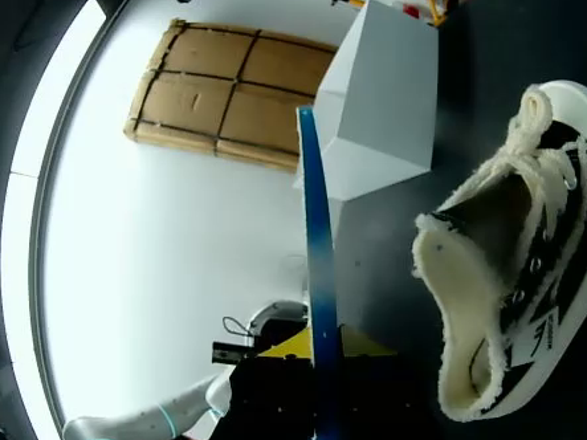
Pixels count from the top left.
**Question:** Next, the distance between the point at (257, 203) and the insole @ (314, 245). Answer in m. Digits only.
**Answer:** 1.438

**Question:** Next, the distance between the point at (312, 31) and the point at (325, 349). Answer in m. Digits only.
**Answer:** 1.877

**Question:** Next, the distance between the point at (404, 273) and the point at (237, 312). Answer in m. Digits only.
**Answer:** 1.307

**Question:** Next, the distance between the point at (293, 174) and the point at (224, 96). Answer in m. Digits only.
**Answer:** 0.587

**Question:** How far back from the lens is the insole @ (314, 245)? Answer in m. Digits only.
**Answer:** 0.095

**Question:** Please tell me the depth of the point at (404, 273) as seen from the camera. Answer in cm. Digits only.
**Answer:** 35.8

